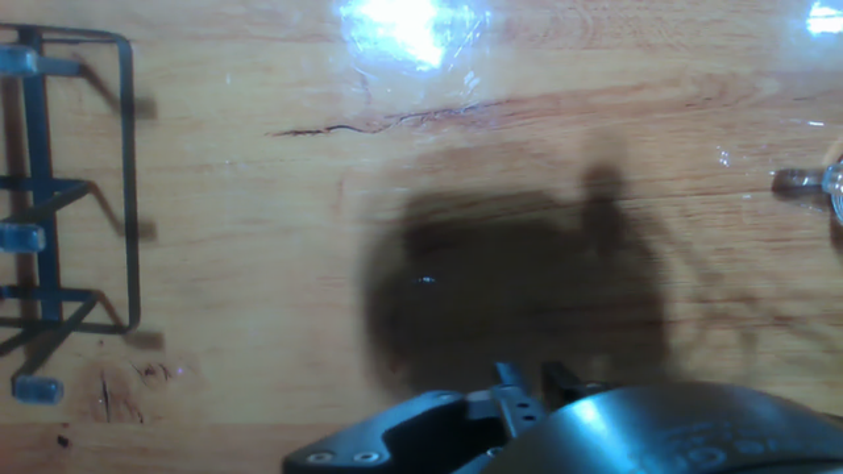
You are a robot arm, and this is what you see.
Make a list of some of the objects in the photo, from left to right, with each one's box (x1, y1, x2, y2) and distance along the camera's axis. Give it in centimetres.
- black metal rack: [0, 24, 141, 404], 42.5 cm
- clear glass object: [0, 223, 46, 253], 26.7 cm
- clear glass object: [14, 375, 63, 406], 28.2 cm

